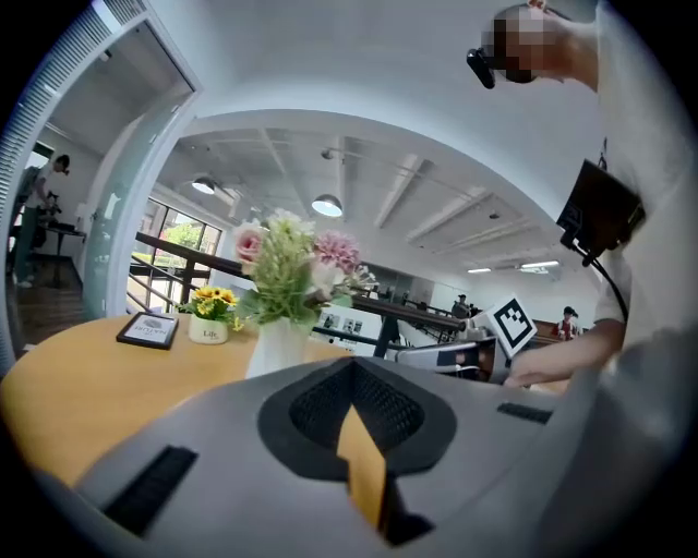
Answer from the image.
Which of these is closer to the viewer: the spot at (418, 291) or the spot at (315, 144)? Tell me briefly. Answer: Pretty sure it's the spot at (315, 144).
Distance, the spot at (302, 194) to the spot at (272, 347)? Answer in feet. Tell me briefly. Answer: Looks like 16.8 ft.
Check: the spot at (397, 239) nearer than 9 ft to camera? Answer: No.
Is the spot at (302, 194) set back farther from the camera than the spot at (388, 254)? Answer: No.
